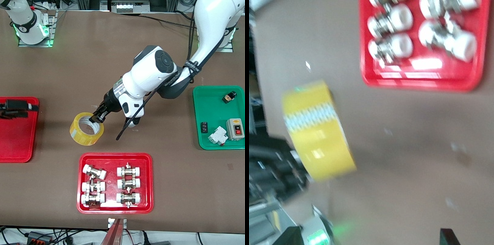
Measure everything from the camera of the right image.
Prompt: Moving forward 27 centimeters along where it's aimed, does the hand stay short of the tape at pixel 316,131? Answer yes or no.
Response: No.

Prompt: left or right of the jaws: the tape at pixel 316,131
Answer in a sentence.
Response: Pretty sure it's left.

